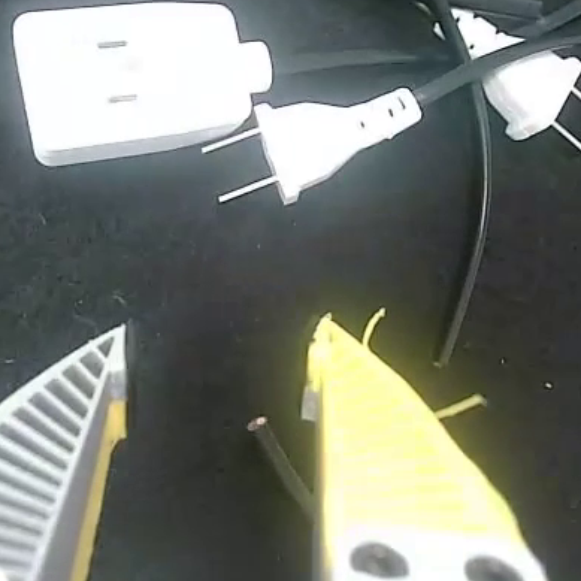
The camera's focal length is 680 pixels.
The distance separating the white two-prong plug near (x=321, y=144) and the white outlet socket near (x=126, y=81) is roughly five centimetres.
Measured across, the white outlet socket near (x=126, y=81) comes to three centimetres.
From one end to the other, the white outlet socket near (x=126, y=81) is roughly six centimetres.
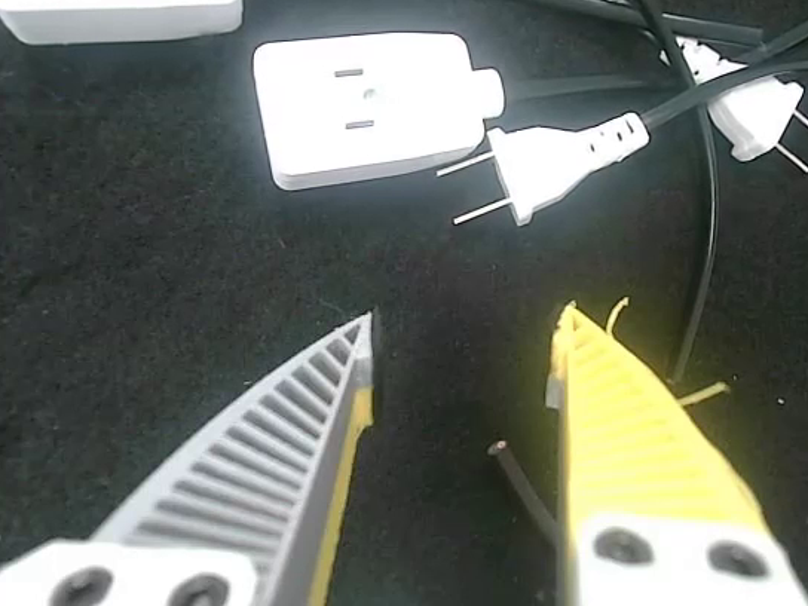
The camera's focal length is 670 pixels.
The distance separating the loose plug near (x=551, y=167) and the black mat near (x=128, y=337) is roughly eleven centimetres.
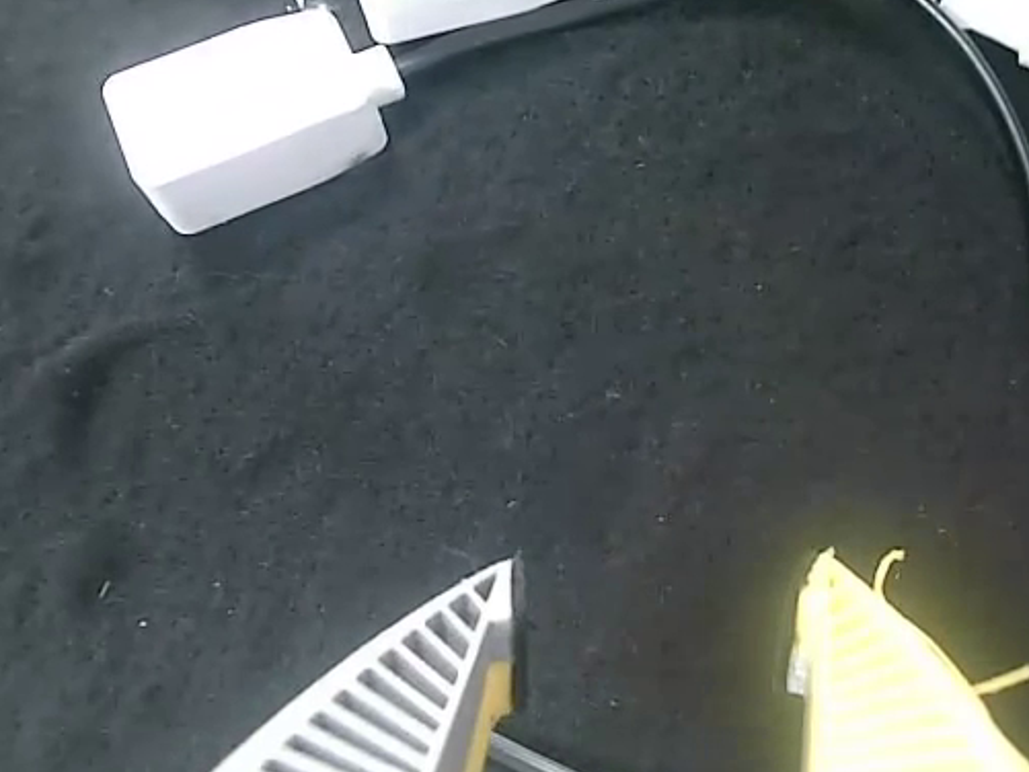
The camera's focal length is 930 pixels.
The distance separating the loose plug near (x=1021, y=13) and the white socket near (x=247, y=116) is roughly fifteen centimetres.
